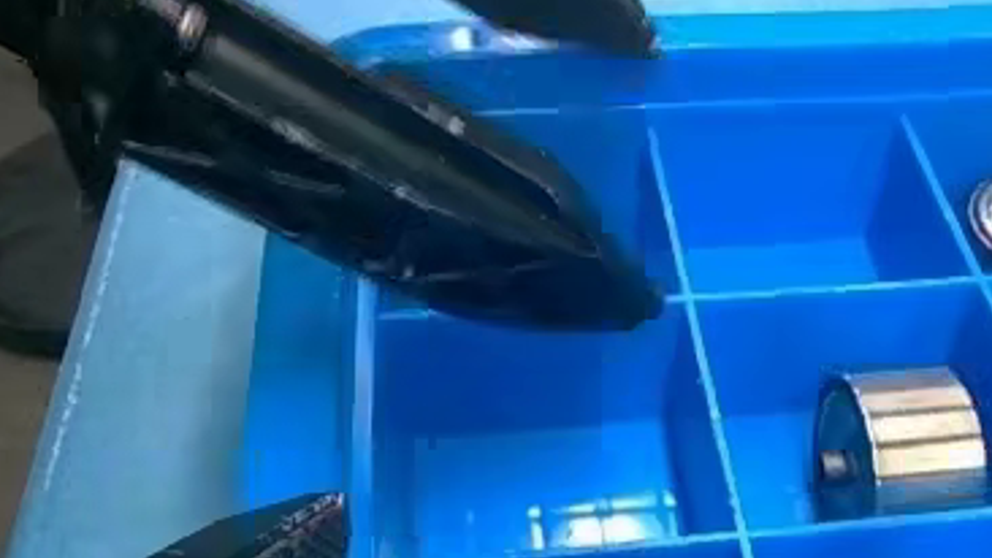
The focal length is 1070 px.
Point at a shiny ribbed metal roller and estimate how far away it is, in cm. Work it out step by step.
Pixel: (901, 445)
Edge pixels: (815, 449), (982, 435)
Size in the image = √((982 - 815)² + (449 - 435)²) = 168 px
Physical size ≈ 3.2 cm
Distance = focal length × physical size / size in the image = 1070 × 3.2 / 168 = 20.4 cm
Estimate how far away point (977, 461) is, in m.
0.188
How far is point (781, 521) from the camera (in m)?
0.207
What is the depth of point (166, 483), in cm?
21.5
